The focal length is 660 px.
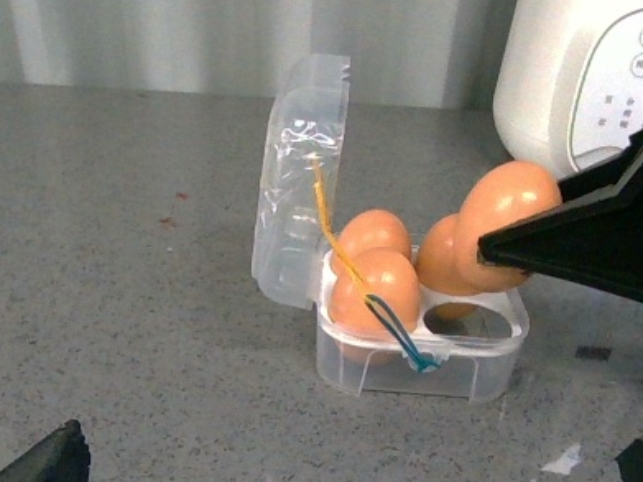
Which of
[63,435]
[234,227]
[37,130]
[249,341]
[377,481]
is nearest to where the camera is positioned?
[63,435]

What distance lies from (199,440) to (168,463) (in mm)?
18

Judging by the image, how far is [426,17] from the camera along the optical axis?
2.405 ft

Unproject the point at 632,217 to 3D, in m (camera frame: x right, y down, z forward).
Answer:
(0.110, -0.008, 0.239)

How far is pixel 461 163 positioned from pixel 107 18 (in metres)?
0.419

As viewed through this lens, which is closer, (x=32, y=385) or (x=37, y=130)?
(x=32, y=385)

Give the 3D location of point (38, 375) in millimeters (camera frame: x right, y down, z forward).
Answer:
(-137, 65, 306)

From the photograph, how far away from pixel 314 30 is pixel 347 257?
1.616ft

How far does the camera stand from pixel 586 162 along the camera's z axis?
1.658 feet

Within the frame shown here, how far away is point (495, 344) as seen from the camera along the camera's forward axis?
0.298 meters

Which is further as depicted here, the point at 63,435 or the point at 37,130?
the point at 37,130

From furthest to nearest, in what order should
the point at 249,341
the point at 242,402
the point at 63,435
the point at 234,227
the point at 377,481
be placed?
the point at 234,227
the point at 249,341
the point at 242,402
the point at 377,481
the point at 63,435

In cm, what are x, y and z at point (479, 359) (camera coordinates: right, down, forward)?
(7.1, 5.4, 29.6)

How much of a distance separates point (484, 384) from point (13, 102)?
0.598 m

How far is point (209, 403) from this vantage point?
0.973 feet

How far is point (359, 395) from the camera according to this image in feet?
1.013

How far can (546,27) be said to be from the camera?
0.515 meters

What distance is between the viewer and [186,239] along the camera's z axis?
442 mm

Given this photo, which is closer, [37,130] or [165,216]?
[165,216]

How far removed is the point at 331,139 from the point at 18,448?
0.604 feet

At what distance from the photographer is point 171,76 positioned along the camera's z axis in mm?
763

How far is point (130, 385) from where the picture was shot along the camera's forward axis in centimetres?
30.5

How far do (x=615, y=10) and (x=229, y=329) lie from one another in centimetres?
34.2
